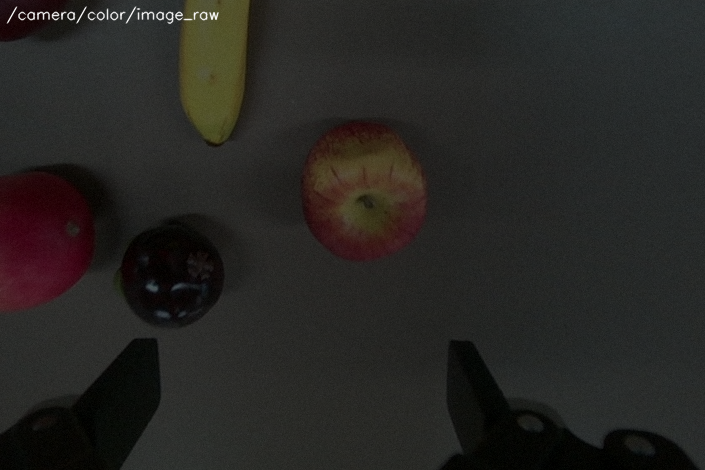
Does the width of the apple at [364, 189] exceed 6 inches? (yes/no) no
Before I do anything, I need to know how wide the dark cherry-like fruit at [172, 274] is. 2.3 inches
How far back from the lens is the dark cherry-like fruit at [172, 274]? 10.8 inches
